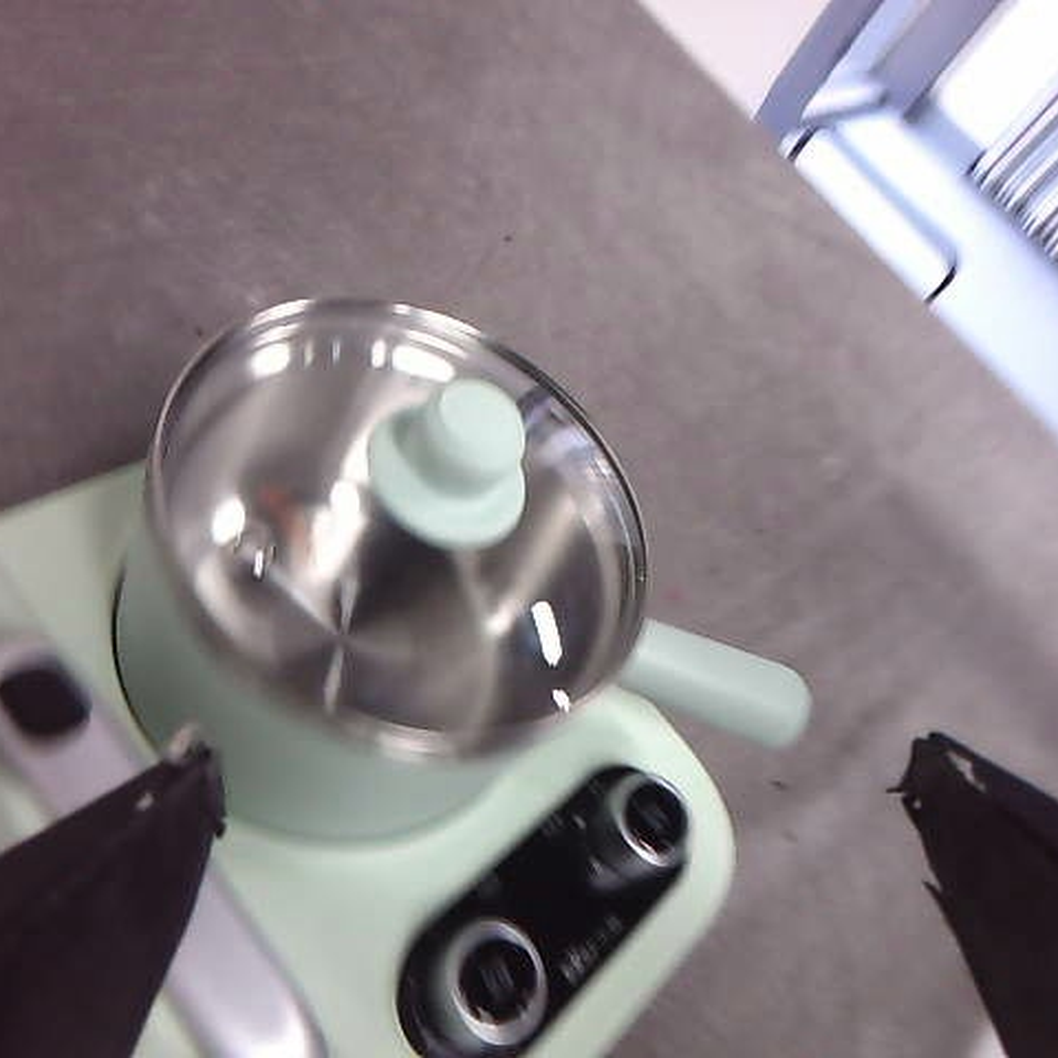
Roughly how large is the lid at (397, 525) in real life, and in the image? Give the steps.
True span ≈ 15.2 cm
Endpoints: (192, 362), (598, 684)
Span in the image = √((598 − 192)² + (684 − 362)²) = 518 px
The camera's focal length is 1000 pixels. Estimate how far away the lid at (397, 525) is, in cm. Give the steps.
Depth = focal length × true span / span in the image = 1000 × 15.2 / 518 = 29.3 cm
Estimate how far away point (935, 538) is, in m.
0.668
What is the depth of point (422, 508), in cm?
28.2
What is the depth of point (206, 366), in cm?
29.3
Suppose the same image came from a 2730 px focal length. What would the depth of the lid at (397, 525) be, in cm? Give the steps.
Depth = focal length × true span / span in the image = 2730 × 15.2 / 518 = 80.1 cm
